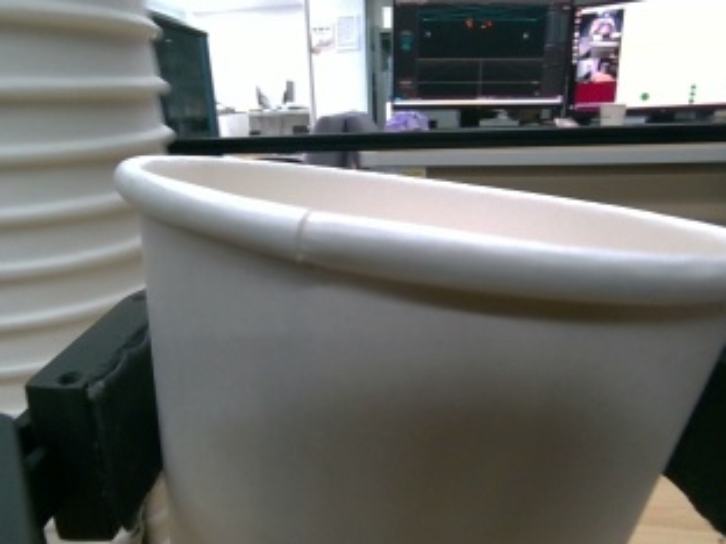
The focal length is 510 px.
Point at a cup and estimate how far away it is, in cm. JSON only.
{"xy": [424, 384], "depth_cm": 4.9}
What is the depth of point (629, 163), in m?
1.414
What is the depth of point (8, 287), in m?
0.129
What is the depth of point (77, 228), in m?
0.134
